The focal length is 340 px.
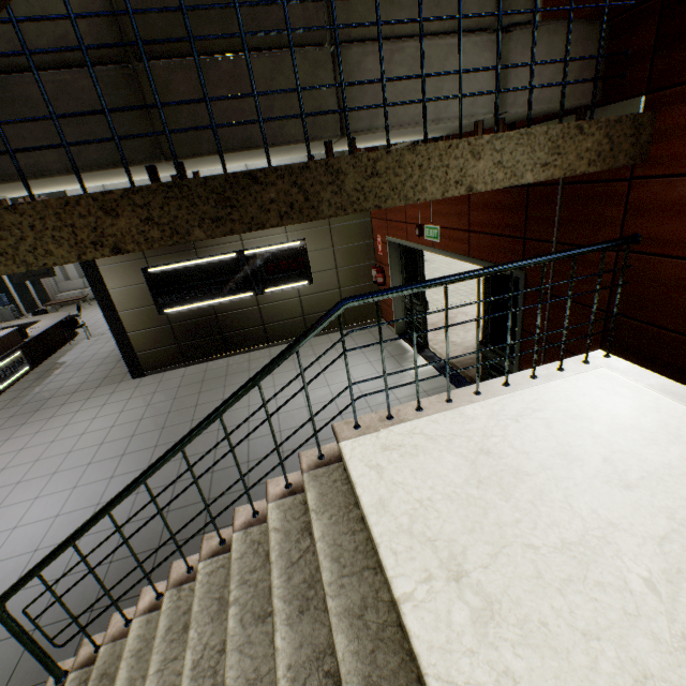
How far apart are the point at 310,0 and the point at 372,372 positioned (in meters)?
5.52

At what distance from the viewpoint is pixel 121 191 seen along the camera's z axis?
65.7 inches

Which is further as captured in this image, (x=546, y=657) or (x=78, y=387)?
(x=78, y=387)

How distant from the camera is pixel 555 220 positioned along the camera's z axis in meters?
3.09

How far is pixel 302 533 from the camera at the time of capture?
2.19 metres

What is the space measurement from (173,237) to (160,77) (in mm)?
854

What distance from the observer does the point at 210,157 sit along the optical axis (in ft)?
6.66

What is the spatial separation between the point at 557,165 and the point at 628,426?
169 cm

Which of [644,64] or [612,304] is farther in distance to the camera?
[612,304]

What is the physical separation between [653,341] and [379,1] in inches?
114

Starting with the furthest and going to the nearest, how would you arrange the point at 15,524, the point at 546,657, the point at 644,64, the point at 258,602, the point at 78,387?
the point at 78,387 > the point at 15,524 > the point at 644,64 > the point at 258,602 > the point at 546,657

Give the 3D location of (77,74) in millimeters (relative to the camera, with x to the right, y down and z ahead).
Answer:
(-1341, -1358, 1734)

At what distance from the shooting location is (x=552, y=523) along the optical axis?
164 cm

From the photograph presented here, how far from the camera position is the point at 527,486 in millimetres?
1852

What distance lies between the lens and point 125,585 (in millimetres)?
3512

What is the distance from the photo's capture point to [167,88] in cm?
184

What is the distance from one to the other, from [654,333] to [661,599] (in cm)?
192

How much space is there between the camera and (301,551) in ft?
6.81

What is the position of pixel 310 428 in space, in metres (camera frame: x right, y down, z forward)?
(-0.52, 1.35, 5.41)

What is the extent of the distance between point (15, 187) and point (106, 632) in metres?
3.20

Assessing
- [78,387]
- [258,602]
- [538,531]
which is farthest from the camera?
[78,387]

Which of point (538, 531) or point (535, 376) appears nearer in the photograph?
point (538, 531)

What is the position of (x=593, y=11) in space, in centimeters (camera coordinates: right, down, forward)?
(176, -233, 241)
